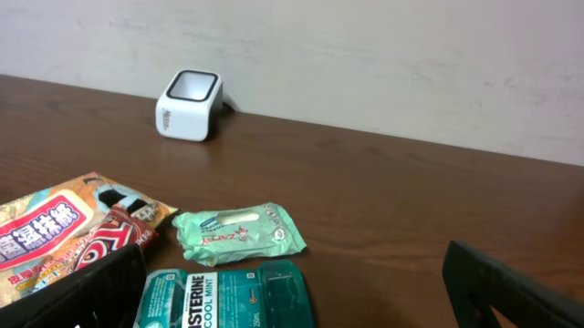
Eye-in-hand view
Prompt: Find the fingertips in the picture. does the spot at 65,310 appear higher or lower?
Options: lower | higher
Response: lower

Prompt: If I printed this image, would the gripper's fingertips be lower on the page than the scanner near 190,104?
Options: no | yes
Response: yes

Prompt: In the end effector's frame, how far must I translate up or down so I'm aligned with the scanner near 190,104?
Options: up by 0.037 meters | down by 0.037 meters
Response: down by 0.037 meters

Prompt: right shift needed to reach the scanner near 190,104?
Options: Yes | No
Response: No

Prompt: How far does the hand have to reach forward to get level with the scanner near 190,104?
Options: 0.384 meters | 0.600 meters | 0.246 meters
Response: 0.384 meters

